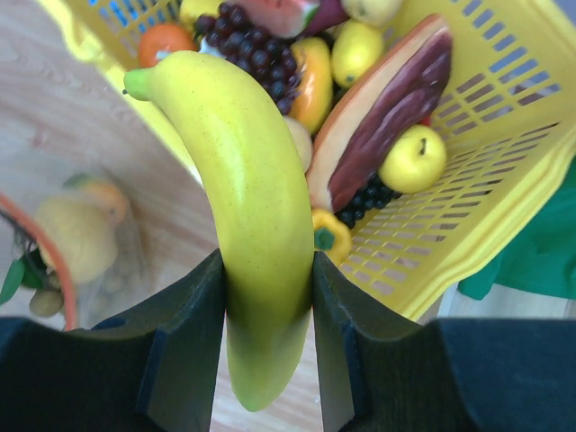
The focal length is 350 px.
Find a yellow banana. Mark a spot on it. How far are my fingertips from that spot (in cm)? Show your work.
Where the fingertips would meet: pixel (270, 259), depth ≈ 14.9 cm
Yellow banana: pixel (247, 189), depth ≈ 11.4 cm
Ahead = object depth - fingertip depth = 11.4 - 14.9 = -3.5 cm
Right of the fingertips ≈ -0.6 cm
Down from the fingertips ≈ -2.7 cm
Total distance = √(ahead² + right² + down²) = √((-3.5)² + (-0.6)² + (-2.7)²) = 4.5 cm
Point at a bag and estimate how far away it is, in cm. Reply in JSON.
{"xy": [76, 238], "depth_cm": 32.0}
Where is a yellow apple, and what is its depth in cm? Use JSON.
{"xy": [412, 158], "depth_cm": 39.7}
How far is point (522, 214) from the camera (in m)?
0.267
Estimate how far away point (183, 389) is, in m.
0.076
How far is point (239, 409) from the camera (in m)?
0.458
